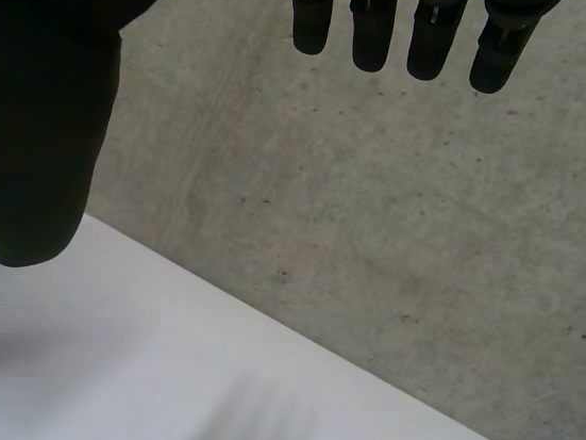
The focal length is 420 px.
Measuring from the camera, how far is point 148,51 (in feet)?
2.254

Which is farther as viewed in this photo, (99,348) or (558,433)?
(558,433)

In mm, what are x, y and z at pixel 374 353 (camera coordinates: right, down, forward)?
(130, 211, 665)

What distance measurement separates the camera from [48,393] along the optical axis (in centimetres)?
34.8

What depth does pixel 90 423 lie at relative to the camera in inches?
13.39

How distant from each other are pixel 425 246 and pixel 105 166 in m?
0.551

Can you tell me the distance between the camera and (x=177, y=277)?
66.6cm

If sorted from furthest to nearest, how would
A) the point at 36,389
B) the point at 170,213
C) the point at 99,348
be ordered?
1. the point at 170,213
2. the point at 99,348
3. the point at 36,389

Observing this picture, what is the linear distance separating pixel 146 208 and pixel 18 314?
1.067 feet

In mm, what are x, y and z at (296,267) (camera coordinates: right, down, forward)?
(5, 77, 677)

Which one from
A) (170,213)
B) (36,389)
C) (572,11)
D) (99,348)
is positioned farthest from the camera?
(170,213)

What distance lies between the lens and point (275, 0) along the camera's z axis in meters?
0.634

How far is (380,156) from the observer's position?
62.9 cm

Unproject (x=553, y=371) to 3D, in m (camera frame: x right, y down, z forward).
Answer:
(0.385, 0.223, 0.612)

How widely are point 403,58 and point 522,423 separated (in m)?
0.576

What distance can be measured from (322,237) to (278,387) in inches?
9.50

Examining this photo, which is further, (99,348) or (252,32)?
(252,32)

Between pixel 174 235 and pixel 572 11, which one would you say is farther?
pixel 174 235

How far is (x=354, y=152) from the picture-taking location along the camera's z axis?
63.6 cm

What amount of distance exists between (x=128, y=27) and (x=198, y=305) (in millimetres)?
471

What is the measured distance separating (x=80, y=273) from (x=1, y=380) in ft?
0.719

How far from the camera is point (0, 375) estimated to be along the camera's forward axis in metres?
0.342

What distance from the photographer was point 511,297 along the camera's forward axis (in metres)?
0.613
